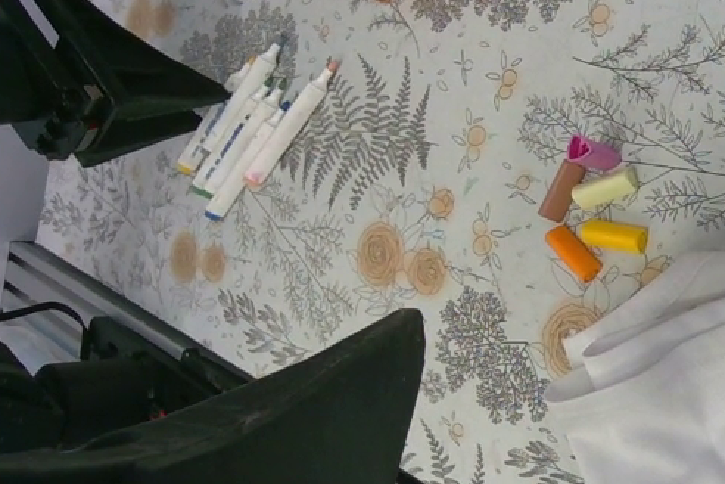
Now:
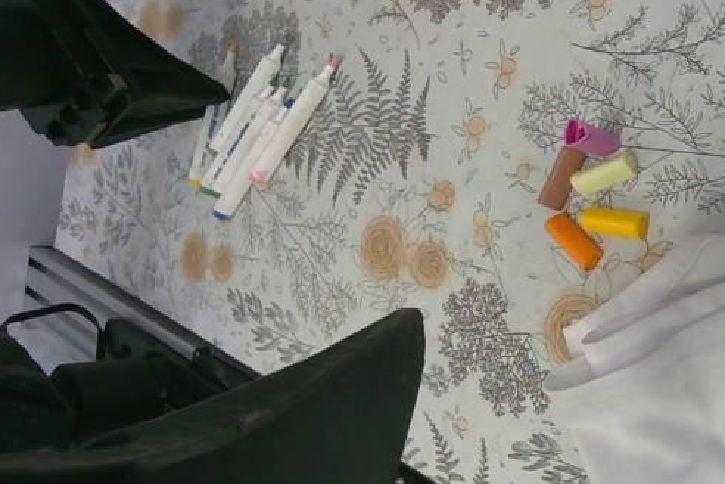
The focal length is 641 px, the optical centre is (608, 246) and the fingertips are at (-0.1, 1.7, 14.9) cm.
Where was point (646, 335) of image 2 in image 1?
[645, 349]
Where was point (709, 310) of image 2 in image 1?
[707, 325]
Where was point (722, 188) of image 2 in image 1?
[721, 205]
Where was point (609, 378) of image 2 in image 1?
[608, 390]
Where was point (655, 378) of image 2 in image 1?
[653, 391]
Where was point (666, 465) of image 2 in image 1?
[663, 475]
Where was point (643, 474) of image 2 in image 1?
[640, 483]
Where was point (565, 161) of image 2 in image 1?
[566, 175]
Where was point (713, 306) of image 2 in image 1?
[712, 321]
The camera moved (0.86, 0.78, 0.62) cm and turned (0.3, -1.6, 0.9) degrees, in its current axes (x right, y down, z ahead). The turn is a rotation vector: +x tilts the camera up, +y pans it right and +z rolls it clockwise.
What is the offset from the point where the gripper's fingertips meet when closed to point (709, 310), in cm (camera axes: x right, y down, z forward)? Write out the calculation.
Same point in image 1: (707, 325)
Lens distortion: small
Corrected for the turn = (707, 325) rotated by (-0.3, 1.6, -0.9) degrees = (727, 327)
Shift in x = 727 - 709 = 18 px
Pixels from centre = 727 - 608 = 119 px
Depth = (focal length · move right - pixels from centre · move ahead) / shift = (641 · 0.86 - 119 · 0.62) / 18 = (551.26 - 73.78) / 18 = 477.48 / 18 = 26.5 cm
Right of the camera = (x - centre x) · depth / focal length = (709 - 608) · 26.5 / 641 = 4.2 cm
Down from the camera = (y - centre y) · depth / focal length = (310 - 246) · 26.5 / 641 = 2.6 cm
Offset = (right, down, depth) - fingertips = (4.2, 2.6, 26.5) - (-0.1, 1.7, 14.9) = (4.3, 0.9, 11.6) cm
Is that point where the fingertips would close? no
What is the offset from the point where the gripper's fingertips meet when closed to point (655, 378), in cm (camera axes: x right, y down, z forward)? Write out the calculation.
Same point in image 1: (653, 391)
Lens distortion: small, but the point shifts too little to triangulate reliably
Depth ≈ 25.6 cm
Right of the camera = (x - centre x) · depth / focal length = (655 - 608) · 25.6 / 641 = 1.9 cm
Down from the camera = (y - centre y) · depth / focal length = (378 - 246) · 25.6 / 641 = 5.3 cm
Offset = (right, down, depth) - fingertips = (1.9, 5.3, 25.6) - (-0.1, 1.7, 14.9) = (2.0, 3.6, 10.7) cm
Is that point where the fingertips would close? no
